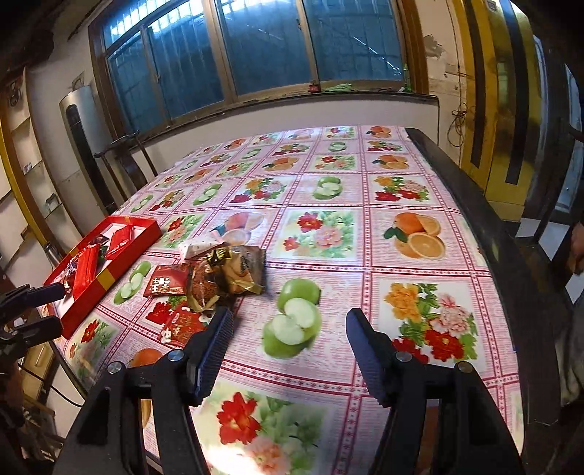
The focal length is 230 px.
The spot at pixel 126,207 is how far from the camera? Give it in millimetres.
514
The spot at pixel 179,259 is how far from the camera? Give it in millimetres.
287
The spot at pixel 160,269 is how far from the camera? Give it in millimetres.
246
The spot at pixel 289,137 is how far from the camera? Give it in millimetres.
649
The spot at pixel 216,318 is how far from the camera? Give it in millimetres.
102
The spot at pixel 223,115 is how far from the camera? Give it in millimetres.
1308
